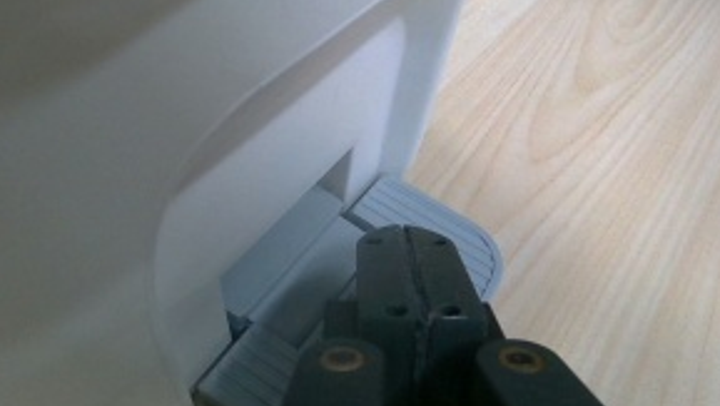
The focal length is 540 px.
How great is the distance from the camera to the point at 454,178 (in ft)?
0.528

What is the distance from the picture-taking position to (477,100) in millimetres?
185

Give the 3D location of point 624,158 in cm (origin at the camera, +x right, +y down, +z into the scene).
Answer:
(8.3, -1.4, 17.3)

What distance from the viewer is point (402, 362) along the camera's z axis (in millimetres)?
78

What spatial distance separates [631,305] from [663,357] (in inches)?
0.58

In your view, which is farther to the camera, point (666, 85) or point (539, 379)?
point (666, 85)

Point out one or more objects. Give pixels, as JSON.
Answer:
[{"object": "grey pedal", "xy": [419, 222]}]

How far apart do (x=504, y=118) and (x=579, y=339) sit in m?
0.079

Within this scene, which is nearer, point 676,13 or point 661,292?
point 661,292

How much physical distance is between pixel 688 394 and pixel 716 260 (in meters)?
0.045

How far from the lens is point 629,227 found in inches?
6.08

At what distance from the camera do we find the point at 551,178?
0.164 m

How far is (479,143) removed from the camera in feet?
0.562

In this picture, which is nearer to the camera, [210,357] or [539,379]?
[539,379]

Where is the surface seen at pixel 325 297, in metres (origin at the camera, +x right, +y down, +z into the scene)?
(-0.007, 0.019, 0.106)

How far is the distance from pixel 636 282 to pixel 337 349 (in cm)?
10.3

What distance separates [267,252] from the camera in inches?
4.36

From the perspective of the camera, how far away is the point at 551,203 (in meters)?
0.158
